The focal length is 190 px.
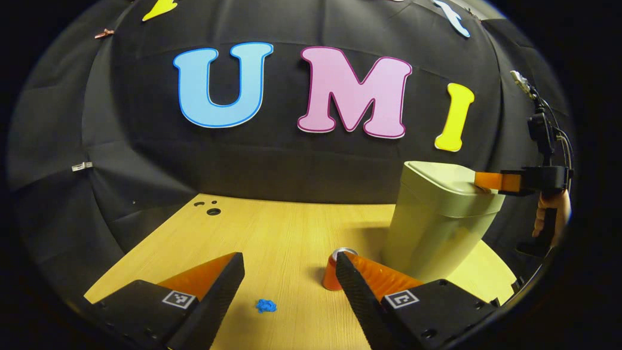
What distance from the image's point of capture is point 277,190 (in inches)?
27.45

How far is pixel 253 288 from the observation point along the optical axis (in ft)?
1.11

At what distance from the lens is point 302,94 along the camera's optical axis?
52.4 cm

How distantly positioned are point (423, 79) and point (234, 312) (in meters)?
0.88

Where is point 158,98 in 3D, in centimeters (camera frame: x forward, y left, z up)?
(45.7, 52.5, 30.9)

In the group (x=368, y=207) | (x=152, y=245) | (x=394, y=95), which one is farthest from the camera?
(x=368, y=207)

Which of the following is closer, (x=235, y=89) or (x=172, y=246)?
(x=172, y=246)

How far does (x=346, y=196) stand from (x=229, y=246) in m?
0.46

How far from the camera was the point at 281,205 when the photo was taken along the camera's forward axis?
28.84 inches

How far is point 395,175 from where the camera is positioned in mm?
643

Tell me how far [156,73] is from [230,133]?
40.6 centimetres

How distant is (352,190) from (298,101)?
0.41m

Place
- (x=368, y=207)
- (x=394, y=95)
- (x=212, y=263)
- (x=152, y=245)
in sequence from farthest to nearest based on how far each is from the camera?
(x=368, y=207) > (x=394, y=95) > (x=152, y=245) > (x=212, y=263)

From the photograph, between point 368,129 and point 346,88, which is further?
point 368,129

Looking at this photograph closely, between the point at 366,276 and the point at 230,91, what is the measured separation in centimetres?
59.8

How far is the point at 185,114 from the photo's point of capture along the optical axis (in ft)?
1.65

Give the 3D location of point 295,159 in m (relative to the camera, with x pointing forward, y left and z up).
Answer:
(0.632, 0.051, 0.058)

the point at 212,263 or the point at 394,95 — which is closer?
the point at 212,263

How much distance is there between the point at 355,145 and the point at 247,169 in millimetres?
384

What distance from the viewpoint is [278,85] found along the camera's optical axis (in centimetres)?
50.4

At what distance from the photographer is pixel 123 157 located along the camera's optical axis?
48.0cm

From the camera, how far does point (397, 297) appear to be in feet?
0.23

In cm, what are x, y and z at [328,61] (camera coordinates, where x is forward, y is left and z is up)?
(47.6, -6.5, 38.0)
